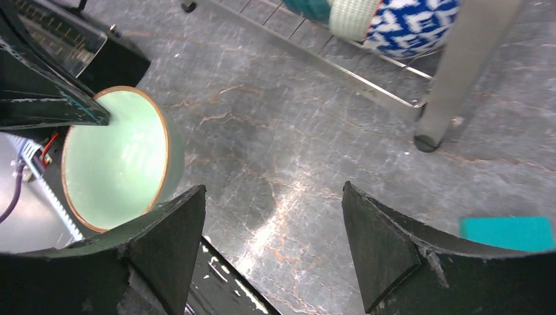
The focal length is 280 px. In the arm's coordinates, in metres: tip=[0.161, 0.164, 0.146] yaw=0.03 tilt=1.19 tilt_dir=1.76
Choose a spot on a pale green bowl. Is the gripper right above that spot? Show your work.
Pale green bowl: at (122, 157)
Where the gripper would land: (328, 212)
Offset right in the image ≈ -0.177 m
Offset up in the image ≈ 0.049 m
Image right, in the arm's axes = (cos(yaw), sin(yaw)) = (cos(0.03), sin(0.03)) = (1.000, 0.030)
Image up, in the arm's axes = (-sin(yaw), cos(yaw)) = (-0.030, 1.000)
Move = offset right × image right + offset up × image up = -0.177 × (1.000, 0.030) + 0.049 × (-0.030, 1.000) = (-0.178, 0.044) m
Target = tip + move = (0.161, 0.164) + (-0.178, 0.044) = (-0.017, 0.208) m
Length of the move = √((-0.178)² + 0.044²) = 0.183 m
Lined up (within 0.02 m)? 0.183 ≥ 0.02, so no
